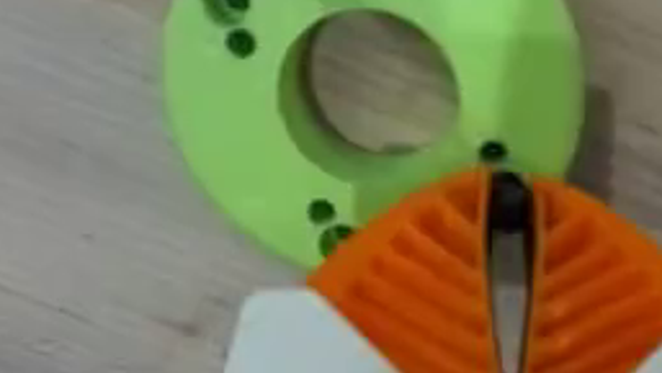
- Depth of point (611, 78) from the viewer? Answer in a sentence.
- In camera coordinates, point (611, 78) has a depth of 8.2in.
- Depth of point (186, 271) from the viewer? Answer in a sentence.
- In camera coordinates, point (186, 271) has a depth of 9.7in.
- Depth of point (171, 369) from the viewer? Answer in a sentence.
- In camera coordinates, point (171, 369) has a depth of 10.1in.
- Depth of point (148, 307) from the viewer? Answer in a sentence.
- In camera coordinates, point (148, 307) has a depth of 9.9in.
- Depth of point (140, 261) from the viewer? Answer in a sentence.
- In camera coordinates, point (140, 261) has a depth of 9.7in.
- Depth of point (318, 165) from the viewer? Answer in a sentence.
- In camera coordinates, point (318, 165) has a depth of 8.2in.
